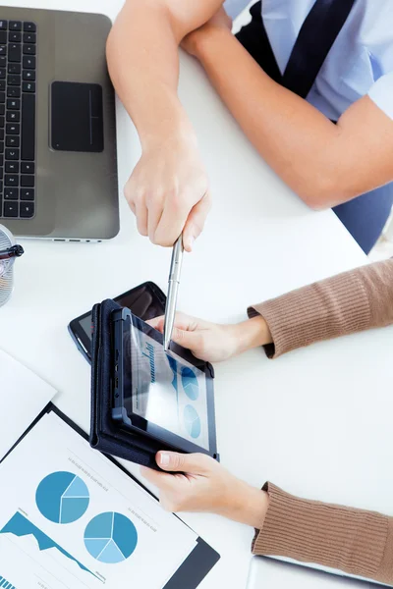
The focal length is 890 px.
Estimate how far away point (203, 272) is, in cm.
113.8
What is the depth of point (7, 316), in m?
1.055
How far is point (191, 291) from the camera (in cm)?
112.6
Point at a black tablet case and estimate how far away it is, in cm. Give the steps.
Pixel: (103, 400)
Edges: (93, 307), (127, 458)
Apparent size = √((127 - 93)² + (458 - 307)²) = 155 px
Real size ≈ 16.1 cm
Distance from the camera = focal length · real size / apparent size = 890 · 16.1 / 155 = 92.4 cm
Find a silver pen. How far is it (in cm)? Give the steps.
Pixel: (173, 291)
Edges: (165, 350), (180, 236)
Apparent size = √((180 - 165)² + (350 - 236)²) = 115 px
Real size ≈ 13.2 cm
Distance from the camera = focal length · real size / apparent size = 890 · 13.2 / 115 = 102.2 cm
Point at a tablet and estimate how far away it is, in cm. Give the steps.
Pixel: (161, 388)
Edges: (112, 315), (212, 456)
Apparent size = √((212 - 112)² + (456 - 315)²) = 173 px
Real size ≈ 19.3 cm
Distance from the camera = focal length · real size / apparent size = 890 · 19.3 / 173 = 99.3 cm
